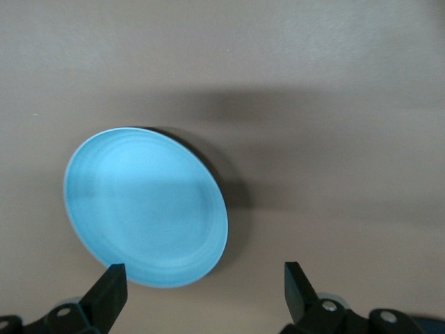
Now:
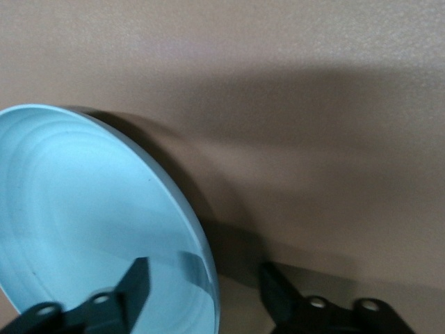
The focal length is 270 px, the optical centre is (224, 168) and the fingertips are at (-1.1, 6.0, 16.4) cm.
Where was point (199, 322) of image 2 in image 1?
[215, 233]
